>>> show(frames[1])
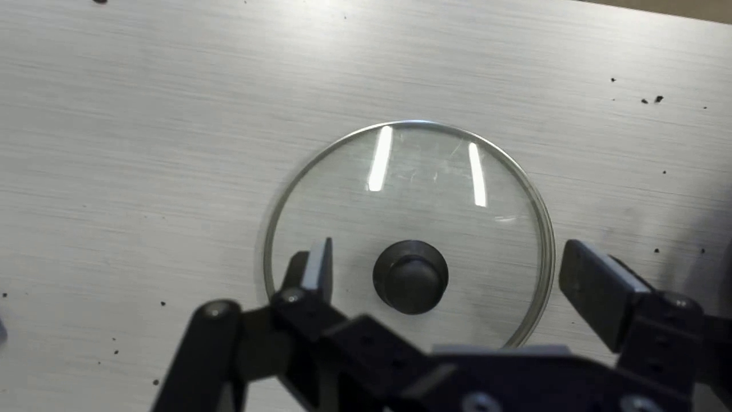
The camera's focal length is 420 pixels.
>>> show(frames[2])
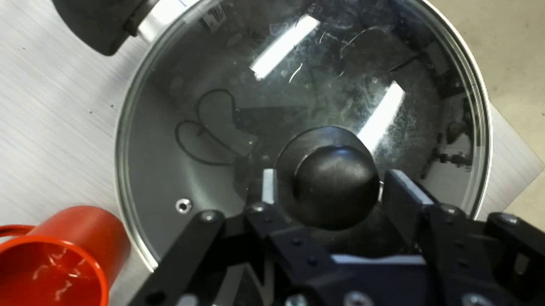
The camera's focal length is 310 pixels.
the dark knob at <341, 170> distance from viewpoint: 15.8 centimetres
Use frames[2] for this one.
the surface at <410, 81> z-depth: 20.6 centimetres
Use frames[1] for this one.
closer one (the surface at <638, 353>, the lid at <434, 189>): the surface at <638, 353>
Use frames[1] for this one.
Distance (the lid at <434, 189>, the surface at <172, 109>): 23.0 centimetres
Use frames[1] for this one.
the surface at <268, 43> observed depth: 34.0 centimetres
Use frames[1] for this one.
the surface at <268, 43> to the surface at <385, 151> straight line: 12.9 centimetres
